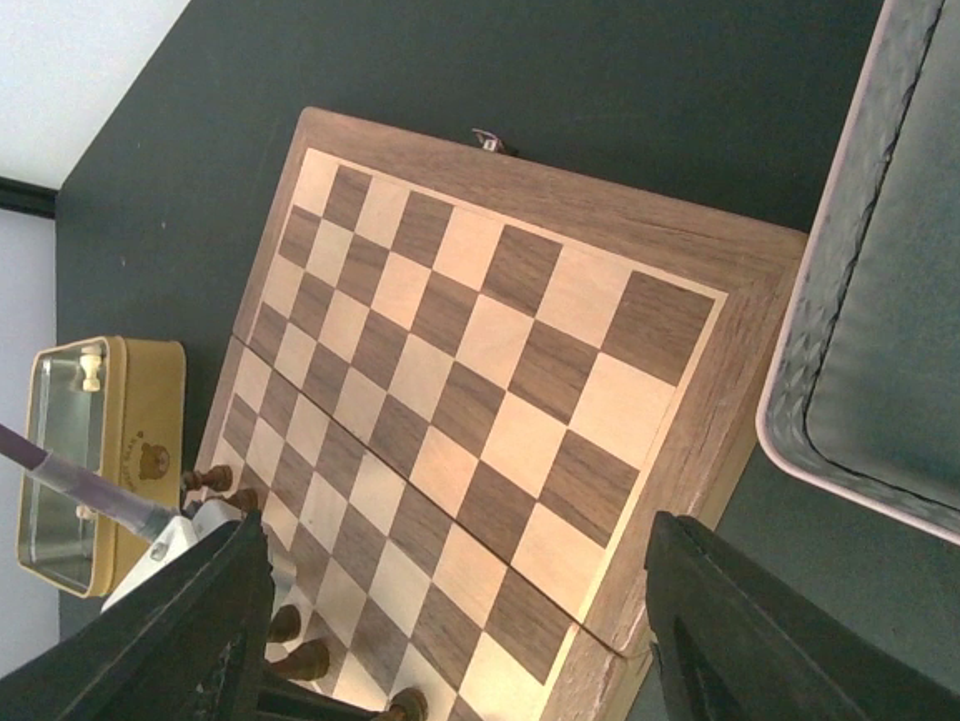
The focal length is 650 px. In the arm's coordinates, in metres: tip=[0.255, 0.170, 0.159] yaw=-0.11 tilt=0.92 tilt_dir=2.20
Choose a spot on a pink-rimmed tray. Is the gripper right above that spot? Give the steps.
Pink-rimmed tray: at (895, 260)
Where the gripper would land: (775, 493)
Gap right in the image: about 0.040 m
Gap up in the image: about 0.068 m
Image right, in the arm's axes = (cos(yaw), sin(yaw)) = (cos(-0.11), sin(-0.11)) = (0.994, -0.110)
Image up, in the arm's axes = (-sin(yaw), cos(yaw)) = (0.110, 0.994)
Move = gap right * image right + gap up * image up = 0.040 * (0.994, -0.110) + 0.068 * (0.110, 0.994) = (0.047, 0.063) m
New position = tip + move = (0.255, 0.170) + (0.047, 0.063) = (0.302, 0.233) m
Distance to move = sqrt(0.047^2 + 0.063^2) = 0.079 m
Lined up (within 0.02 m)? 0.079 >= 0.02, so no
